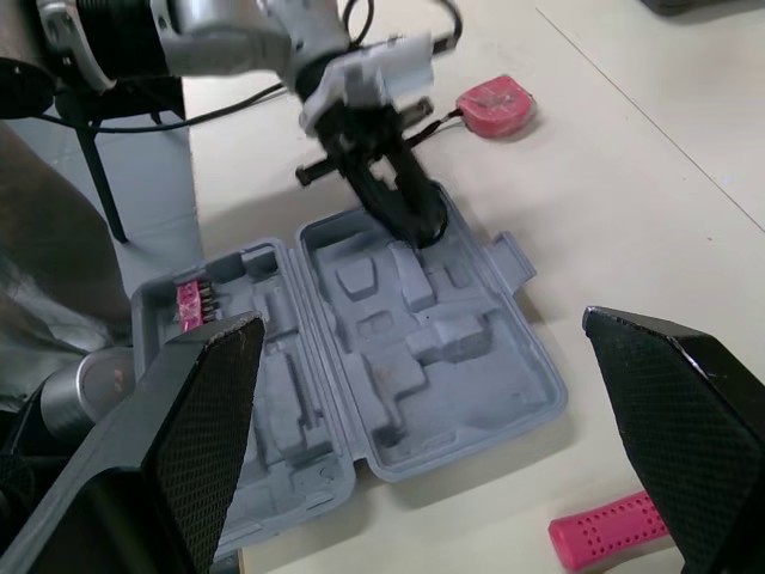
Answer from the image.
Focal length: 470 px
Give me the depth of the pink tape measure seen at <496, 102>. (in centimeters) approx. 40.4 centimeters
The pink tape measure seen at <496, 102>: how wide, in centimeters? approx. 6.0 centimeters
